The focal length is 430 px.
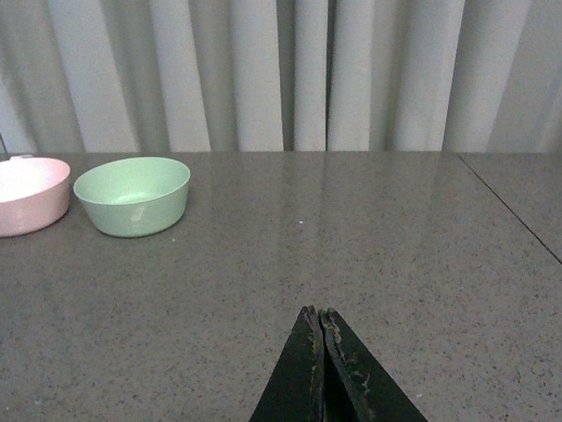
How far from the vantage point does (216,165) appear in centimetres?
59.7

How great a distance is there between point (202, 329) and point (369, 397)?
0.268 metres

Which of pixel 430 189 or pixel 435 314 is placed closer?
pixel 435 314

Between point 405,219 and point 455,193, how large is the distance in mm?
99

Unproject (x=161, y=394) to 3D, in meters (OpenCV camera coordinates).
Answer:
(-0.076, 0.117, 0.268)

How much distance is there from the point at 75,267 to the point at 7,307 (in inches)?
2.52

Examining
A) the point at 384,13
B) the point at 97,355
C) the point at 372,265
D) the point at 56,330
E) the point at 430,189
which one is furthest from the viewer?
the point at 384,13

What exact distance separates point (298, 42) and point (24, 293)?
0.443 metres

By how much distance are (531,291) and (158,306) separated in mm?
306

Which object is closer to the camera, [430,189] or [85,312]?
[85,312]

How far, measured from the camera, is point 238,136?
2.159 feet

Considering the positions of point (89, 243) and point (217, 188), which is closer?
point (89, 243)

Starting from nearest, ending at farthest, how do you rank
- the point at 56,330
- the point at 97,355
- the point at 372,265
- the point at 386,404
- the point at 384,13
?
the point at 386,404, the point at 97,355, the point at 56,330, the point at 372,265, the point at 384,13

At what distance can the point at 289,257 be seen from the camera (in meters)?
0.401

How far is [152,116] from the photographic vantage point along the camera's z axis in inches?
25.82

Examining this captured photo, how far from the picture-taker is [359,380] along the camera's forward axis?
0.237ft

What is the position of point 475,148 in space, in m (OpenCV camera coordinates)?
(0.293, -0.095, 0.660)

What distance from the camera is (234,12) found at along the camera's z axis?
1.837 feet

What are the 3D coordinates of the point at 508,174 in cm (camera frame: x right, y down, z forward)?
(29.7, -4.8, 57.2)

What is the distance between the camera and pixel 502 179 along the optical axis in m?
0.559

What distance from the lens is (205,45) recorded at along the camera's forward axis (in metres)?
0.595

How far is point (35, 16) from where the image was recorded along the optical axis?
583 millimetres

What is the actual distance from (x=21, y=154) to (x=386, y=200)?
55.3 cm
